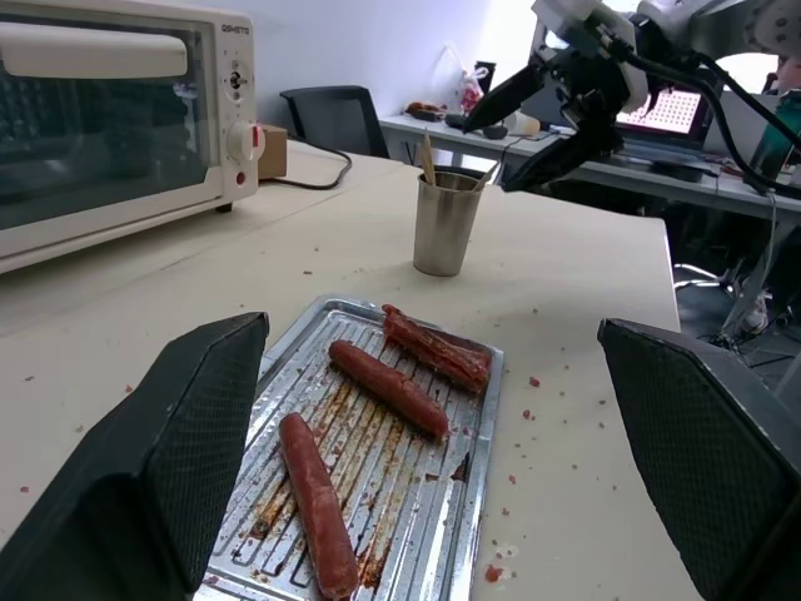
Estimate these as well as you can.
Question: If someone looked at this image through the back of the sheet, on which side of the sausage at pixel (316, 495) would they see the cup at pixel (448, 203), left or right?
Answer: left

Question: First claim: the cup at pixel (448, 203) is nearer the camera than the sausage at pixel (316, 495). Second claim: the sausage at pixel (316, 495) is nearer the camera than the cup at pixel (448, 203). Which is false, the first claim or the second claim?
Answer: the first claim

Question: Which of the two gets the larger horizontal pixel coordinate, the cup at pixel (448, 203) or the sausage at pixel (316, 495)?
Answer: the cup

